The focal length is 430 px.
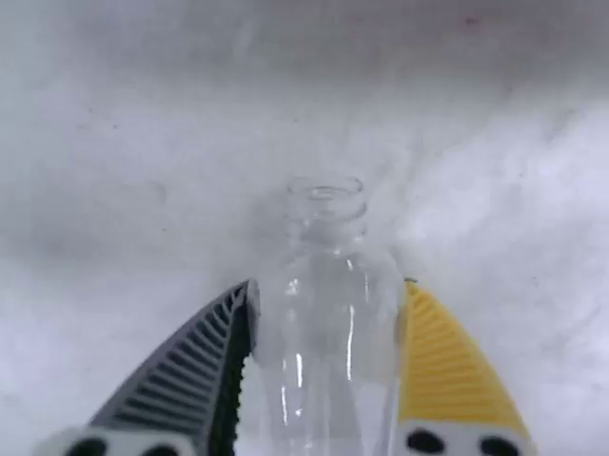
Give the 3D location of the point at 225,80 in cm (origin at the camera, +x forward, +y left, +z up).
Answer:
(10.8, 2.1, 3.7)

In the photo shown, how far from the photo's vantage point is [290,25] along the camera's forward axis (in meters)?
0.102

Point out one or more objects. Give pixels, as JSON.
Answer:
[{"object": "clear bottle", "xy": [329, 323]}]

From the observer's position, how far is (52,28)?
10.6 centimetres

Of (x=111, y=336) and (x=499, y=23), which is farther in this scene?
(x=111, y=336)

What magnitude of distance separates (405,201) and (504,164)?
0.027 meters

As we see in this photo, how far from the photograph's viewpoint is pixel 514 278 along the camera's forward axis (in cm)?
12.9

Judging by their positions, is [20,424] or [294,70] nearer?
[294,70]

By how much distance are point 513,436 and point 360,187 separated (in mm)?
68

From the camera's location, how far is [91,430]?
0.245 ft

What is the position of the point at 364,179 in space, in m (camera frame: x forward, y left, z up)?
(0.118, -0.016, 0.013)

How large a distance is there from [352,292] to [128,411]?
0.068 m

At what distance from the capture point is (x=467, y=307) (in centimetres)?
13.4

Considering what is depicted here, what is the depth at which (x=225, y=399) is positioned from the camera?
3.56 inches

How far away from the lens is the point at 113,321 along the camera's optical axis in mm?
141

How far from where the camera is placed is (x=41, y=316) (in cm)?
14.1

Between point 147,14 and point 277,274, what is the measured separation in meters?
0.075

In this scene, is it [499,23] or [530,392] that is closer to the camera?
[499,23]
